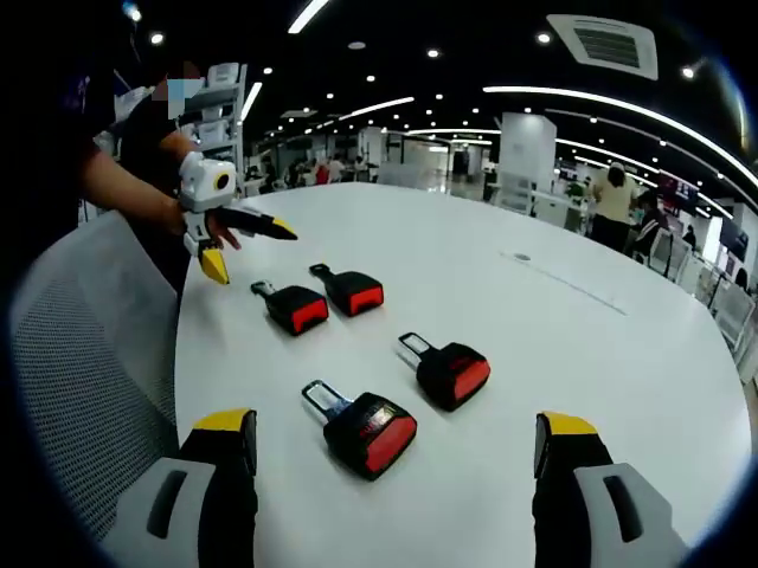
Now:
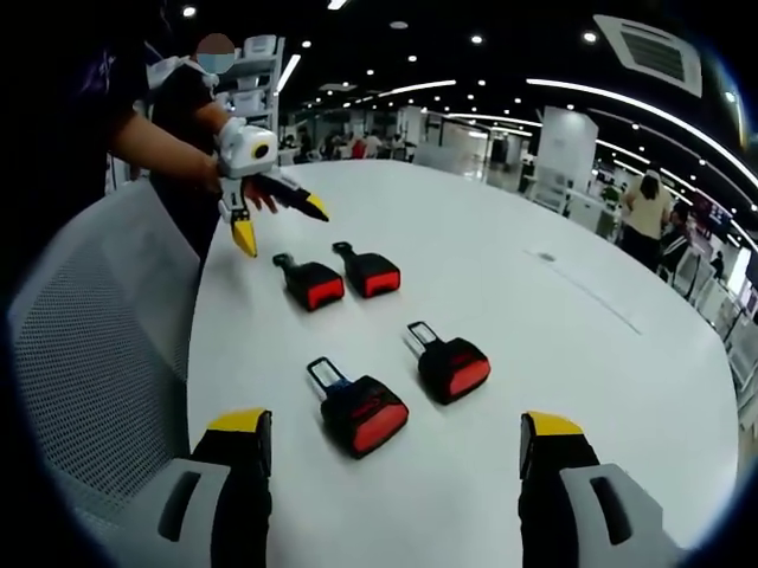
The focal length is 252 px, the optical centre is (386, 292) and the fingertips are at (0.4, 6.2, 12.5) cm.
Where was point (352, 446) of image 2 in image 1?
[365, 468]
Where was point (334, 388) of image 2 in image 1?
[334, 411]
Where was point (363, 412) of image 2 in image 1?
[371, 430]
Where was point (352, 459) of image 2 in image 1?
[365, 481]
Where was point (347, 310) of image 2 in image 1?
[333, 330]
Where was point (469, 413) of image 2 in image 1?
[476, 416]
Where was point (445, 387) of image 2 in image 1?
[449, 393]
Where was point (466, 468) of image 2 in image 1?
[483, 470]
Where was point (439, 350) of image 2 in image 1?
[436, 358]
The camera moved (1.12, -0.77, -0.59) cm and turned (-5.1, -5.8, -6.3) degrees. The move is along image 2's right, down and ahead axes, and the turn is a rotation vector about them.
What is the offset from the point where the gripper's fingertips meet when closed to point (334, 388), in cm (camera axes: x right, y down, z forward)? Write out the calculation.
Match in image 1: (334, 411)
Lens distortion: too large to triangulate
Depth by eye ~ 18.3 cm
Right of the camera ~ -4.1 cm
Down from the camera ~ 7.5 cm
From the fingertips = (right, down, depth) - fingertips = (-4.1, 7.5, 18.3) - (0.4, 6.2, 12.5) = (-4.5, 1.3, 5.8) cm
Would the fingertips close on that exact spot? no
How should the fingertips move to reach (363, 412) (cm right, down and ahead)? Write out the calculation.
Match in image 1: (371, 430)
Lens distortion: too large to triangulate
Depth by eye ~ 15.0 cm
Right of the camera ~ -1.5 cm
Down from the camera ~ 7.8 cm
From the fingertips = (right, down, depth) - fingertips = (-1.5, 7.8, 15.0) - (0.4, 6.2, 12.5) = (-1.9, 1.6, 2.5) cm
Would the fingertips close on that exact spot? no
